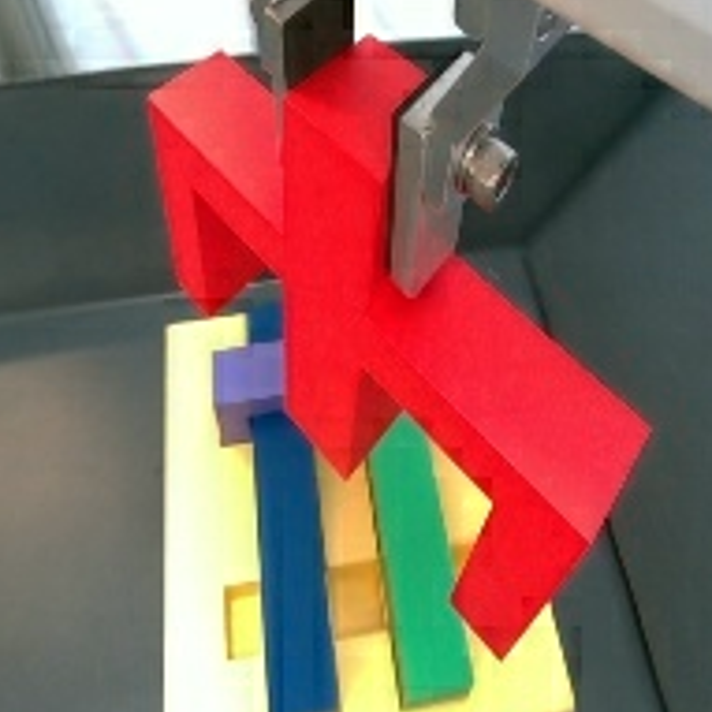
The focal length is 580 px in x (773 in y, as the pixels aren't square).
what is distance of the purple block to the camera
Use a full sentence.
Measured from the camera, the purple block is 0.36 m away.
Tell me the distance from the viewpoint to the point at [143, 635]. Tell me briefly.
The point at [143, 635] is at a depth of 0.39 m.
